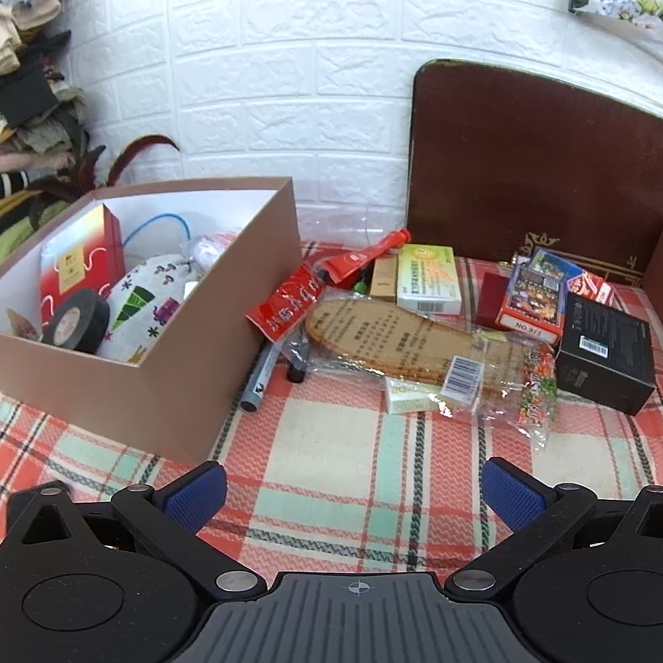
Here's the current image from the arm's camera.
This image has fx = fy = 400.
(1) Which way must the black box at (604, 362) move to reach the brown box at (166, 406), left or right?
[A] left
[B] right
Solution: [A]
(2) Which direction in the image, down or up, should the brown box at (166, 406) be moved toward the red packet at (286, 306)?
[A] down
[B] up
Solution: [B]
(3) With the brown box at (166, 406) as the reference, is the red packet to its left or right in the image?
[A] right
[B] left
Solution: [A]
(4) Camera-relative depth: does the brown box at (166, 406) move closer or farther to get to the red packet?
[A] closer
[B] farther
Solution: [B]
